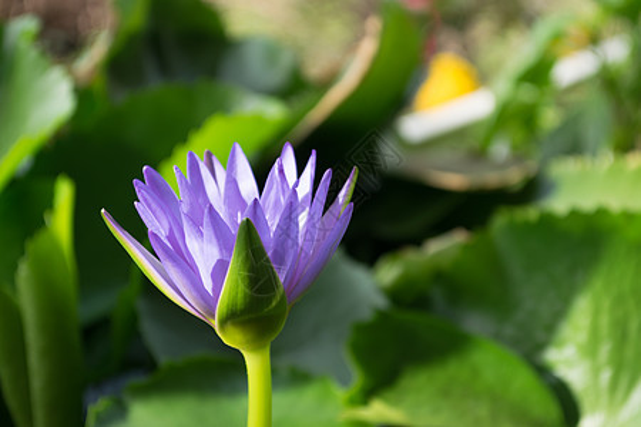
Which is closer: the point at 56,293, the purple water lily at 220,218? the purple water lily at 220,218
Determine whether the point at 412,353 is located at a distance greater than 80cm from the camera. no
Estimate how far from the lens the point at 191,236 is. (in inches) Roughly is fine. 17in
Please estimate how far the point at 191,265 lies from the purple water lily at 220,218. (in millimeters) 25mm
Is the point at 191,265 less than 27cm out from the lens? no
